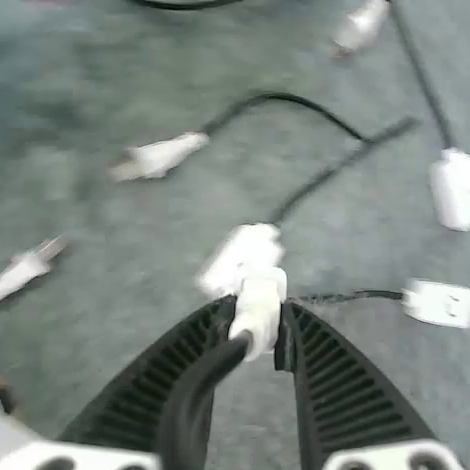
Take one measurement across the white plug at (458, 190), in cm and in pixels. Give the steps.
Actual size ≈ 6.7 cm
Endpoints: (449, 148), (468, 230)
Size in pixels = √((468 - 449)² + (230 - 148)²) = 84 px
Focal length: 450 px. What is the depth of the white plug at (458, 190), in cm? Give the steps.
Distance = focal length · actual size / size in pixels = 450 · 6.7 / 84 = 35.9 cm
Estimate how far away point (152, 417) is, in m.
0.086
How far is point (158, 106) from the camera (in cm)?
27.1
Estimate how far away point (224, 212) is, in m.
0.290
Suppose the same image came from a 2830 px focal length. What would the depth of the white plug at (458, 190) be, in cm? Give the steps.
Distance = focal length · actual size / size in pixels = 2830 · 6.7 / 84 = 225.7 cm
